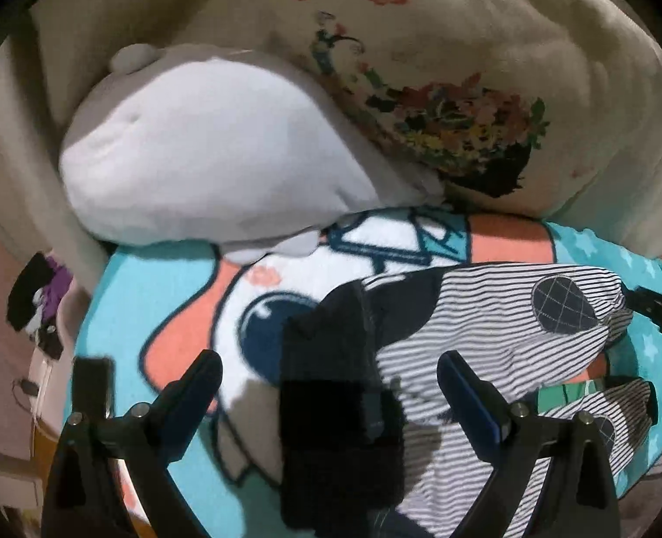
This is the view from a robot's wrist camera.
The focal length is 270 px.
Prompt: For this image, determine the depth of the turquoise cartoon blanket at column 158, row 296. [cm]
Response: About 24.8 cm.

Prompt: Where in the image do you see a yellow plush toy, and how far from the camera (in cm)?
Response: This photo doesn't show any yellow plush toy.

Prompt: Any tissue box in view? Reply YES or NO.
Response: NO.

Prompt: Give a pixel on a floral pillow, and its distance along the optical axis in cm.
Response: column 463, row 91, 13.4 cm

